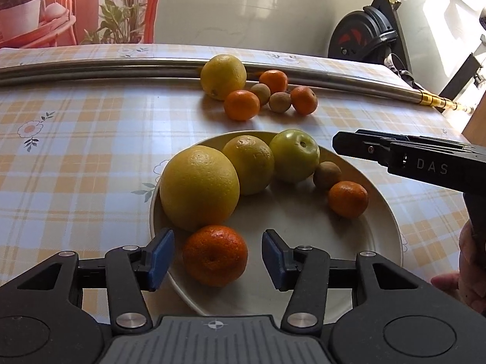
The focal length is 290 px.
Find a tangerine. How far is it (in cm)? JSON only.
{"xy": [215, 255], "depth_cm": 16.0}
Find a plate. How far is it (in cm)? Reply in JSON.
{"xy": [373, 238], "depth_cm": 21.5}
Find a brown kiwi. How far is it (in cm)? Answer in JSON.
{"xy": [327, 176], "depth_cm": 24.2}
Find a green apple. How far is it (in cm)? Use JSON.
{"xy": [294, 156], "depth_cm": 23.4}
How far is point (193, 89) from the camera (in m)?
0.370
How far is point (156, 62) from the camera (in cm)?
36.3
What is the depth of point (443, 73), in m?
0.971
